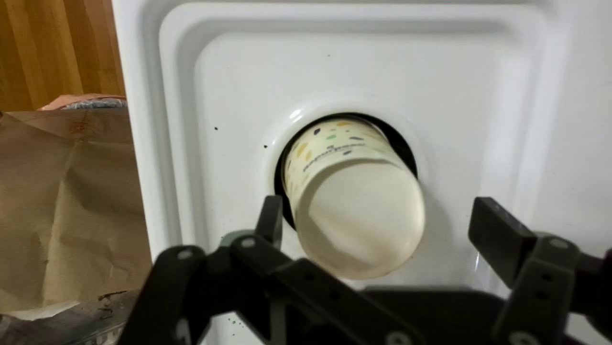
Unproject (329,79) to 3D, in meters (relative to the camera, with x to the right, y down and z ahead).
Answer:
(0.014, -0.061, 0.226)

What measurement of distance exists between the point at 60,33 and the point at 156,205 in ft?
3.810

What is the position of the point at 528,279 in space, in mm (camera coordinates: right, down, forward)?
(57, 27, 91)

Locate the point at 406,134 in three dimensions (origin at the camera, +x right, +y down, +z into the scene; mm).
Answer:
(66, -26, 237)

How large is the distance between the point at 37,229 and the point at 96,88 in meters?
0.917

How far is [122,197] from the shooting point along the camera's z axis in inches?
16.90

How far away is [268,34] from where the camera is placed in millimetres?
216

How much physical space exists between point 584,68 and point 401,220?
151 millimetres

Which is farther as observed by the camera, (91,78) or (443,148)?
(91,78)

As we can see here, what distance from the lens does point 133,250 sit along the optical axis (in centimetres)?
37.8

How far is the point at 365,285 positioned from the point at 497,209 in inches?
6.05

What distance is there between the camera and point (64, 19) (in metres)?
1.061

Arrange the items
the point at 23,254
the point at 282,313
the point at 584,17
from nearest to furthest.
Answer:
1. the point at 282,313
2. the point at 584,17
3. the point at 23,254

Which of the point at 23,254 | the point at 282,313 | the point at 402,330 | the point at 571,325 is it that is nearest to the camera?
the point at 402,330

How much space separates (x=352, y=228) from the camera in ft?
0.534

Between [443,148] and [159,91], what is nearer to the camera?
[159,91]

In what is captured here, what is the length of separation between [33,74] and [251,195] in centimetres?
123.6

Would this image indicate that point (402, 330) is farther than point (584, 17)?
No

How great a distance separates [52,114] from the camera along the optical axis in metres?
0.549

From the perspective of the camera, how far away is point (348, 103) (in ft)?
0.756

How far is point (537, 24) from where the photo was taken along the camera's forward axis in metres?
0.204

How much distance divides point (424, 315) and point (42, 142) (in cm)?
56.2

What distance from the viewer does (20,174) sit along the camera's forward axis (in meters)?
0.414
